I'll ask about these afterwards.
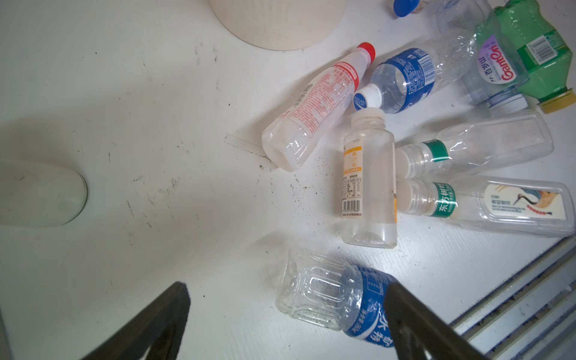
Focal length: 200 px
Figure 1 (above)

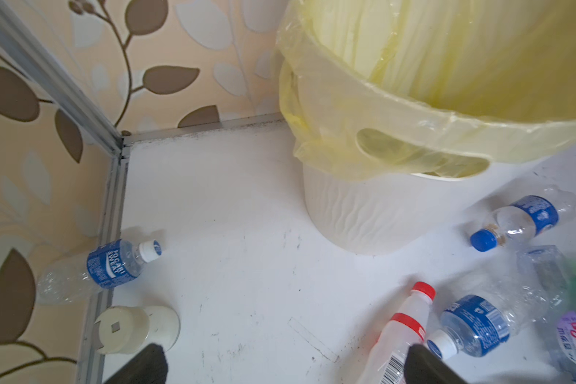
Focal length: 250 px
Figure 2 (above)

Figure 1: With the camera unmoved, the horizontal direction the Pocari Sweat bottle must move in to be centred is left.
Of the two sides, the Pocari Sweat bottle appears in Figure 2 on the left.
